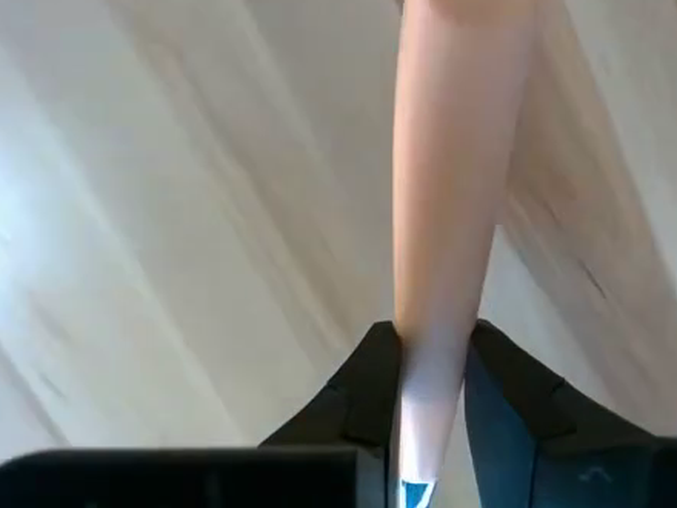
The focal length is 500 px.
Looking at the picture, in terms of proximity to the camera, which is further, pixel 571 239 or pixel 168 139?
pixel 168 139

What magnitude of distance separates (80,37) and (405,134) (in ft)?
0.501

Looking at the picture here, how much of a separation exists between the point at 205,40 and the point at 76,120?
6.1 centimetres

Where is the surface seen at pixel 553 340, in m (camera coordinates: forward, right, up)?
(0.170, 0.076, -0.031)

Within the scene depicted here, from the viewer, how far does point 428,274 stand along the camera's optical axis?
0.302ft

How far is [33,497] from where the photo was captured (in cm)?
3.6

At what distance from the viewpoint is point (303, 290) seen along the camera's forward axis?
0.190 m

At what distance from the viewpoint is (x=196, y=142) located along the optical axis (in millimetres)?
184

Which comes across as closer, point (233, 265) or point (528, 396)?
point (528, 396)

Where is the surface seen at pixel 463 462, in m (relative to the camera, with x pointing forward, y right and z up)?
(0.195, 0.051, -0.084)

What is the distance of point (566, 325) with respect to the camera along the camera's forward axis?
167mm

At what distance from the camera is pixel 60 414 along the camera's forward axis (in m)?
0.244

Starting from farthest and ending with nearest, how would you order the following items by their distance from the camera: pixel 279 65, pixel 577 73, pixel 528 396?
pixel 279 65 > pixel 577 73 > pixel 528 396

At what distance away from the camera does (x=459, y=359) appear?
9.2cm

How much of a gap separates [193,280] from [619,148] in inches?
6.29

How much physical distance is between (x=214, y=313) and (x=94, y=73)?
0.098 metres

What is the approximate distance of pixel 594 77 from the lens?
5.62 inches

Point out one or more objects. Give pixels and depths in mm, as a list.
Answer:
- salmon-handled fork [457, 162]: 82 mm
